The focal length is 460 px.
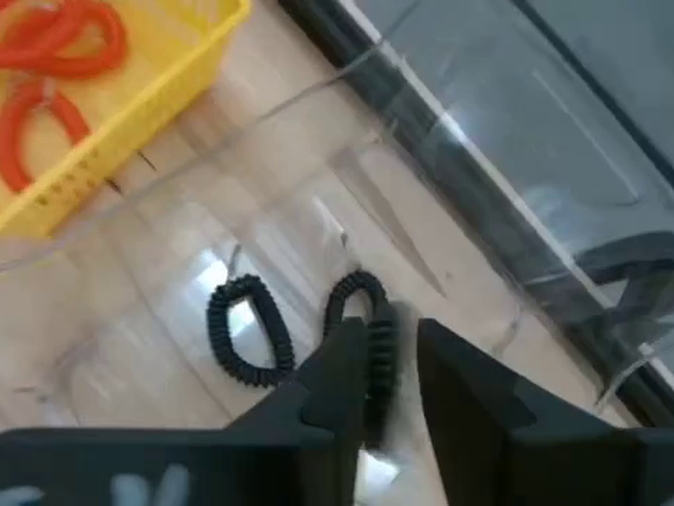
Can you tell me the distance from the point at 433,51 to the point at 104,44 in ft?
0.639

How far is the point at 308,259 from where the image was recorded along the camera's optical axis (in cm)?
24.6

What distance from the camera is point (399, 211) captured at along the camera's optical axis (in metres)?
0.268

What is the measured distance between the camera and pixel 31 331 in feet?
0.667

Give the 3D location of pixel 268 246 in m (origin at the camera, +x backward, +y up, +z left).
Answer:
(-0.242, 0.003, 0.036)

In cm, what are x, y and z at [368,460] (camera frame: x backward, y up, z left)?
(-22.4, -10.2, -1.6)

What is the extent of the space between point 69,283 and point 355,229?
0.145m

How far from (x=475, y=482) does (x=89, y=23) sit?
0.873ft

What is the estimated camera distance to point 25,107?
0.715 ft

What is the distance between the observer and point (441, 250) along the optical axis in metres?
0.268

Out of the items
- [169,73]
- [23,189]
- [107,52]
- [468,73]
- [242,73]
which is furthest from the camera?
[468,73]

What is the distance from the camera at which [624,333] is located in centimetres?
25.6

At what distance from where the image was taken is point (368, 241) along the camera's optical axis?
0.846 ft

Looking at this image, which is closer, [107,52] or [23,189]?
[23,189]

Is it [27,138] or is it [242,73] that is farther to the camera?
[242,73]

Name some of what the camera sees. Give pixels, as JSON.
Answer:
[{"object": "black spring keychain", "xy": [381, 357]}]

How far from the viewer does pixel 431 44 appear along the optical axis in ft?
0.985

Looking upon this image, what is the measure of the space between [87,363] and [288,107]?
0.170 meters
